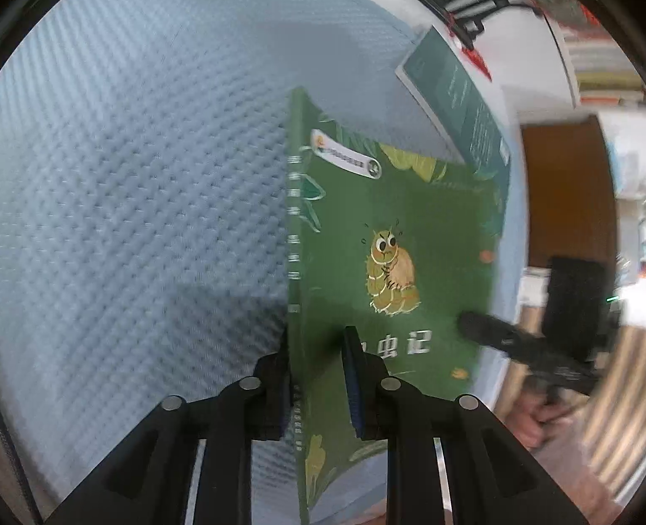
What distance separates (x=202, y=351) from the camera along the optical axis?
9.4cm

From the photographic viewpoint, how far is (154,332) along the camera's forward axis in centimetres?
8.3

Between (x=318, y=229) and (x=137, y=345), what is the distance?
9.1 cm

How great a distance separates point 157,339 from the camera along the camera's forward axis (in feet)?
0.28

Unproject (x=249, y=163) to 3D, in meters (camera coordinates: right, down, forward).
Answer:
(-0.031, -0.042, 0.101)

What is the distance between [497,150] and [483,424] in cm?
32.8

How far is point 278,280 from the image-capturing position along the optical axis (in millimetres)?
111

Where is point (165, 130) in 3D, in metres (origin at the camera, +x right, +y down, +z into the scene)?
(-0.062, -0.054, 0.080)

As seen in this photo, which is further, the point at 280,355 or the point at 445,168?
the point at 445,168

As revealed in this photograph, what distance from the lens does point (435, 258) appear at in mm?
170

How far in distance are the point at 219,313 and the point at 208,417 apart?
4.5 centimetres

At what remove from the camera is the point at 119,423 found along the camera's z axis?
0.234ft

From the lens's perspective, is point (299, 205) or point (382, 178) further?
point (382, 178)

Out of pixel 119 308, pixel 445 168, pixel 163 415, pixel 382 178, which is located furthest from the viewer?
pixel 445 168

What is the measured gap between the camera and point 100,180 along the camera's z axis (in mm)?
68

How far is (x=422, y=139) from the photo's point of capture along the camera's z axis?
16.2 centimetres

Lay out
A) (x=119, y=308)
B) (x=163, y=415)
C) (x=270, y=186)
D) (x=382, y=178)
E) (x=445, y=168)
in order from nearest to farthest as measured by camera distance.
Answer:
(x=163, y=415) < (x=119, y=308) < (x=270, y=186) < (x=382, y=178) < (x=445, y=168)

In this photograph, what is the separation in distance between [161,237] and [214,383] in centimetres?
6.5

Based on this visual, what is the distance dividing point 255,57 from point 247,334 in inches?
5.24

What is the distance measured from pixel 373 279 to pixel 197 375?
0.328 ft

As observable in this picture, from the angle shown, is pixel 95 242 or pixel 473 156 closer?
pixel 95 242

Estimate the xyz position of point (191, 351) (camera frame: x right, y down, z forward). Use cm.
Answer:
(-5.3, 3.6, 9.2)

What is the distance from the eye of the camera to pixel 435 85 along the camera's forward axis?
0.576 feet
